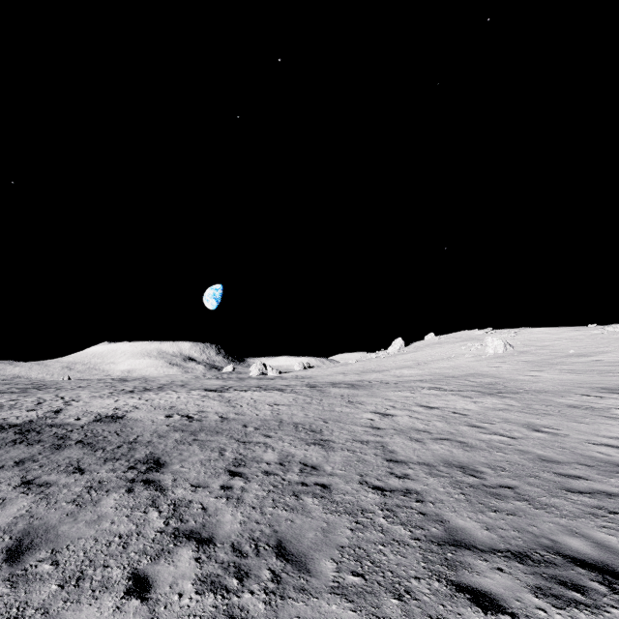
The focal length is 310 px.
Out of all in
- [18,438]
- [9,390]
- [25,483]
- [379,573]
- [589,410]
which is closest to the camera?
[379,573]

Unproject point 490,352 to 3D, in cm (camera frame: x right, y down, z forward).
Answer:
(2487, 590, 4244)

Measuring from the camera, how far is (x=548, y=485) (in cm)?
698

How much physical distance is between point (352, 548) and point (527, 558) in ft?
8.03

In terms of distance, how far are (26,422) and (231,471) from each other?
1420 cm

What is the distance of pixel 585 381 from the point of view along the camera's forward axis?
21.6m

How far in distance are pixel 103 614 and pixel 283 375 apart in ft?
187

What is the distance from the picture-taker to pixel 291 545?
471 centimetres

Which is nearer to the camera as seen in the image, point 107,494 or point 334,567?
point 334,567

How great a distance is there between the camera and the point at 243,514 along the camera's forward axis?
570 cm

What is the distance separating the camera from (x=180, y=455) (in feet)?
31.3

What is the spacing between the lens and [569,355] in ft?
109

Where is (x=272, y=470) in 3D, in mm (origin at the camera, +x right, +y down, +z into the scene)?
(-977, 4223, 8117)

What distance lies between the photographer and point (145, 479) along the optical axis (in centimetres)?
748

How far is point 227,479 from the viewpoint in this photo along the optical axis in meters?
7.48

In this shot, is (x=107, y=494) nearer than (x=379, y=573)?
No

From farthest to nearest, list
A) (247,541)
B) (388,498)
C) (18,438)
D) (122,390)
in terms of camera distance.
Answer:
(122,390), (18,438), (388,498), (247,541)

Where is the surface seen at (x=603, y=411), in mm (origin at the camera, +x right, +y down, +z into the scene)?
(13426, 4667, 14156)

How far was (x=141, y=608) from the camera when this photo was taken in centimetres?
346

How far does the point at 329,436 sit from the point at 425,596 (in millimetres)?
8144

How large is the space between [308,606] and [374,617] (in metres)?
0.74

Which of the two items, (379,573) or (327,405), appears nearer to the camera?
(379,573)

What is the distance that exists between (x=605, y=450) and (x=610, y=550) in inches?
259
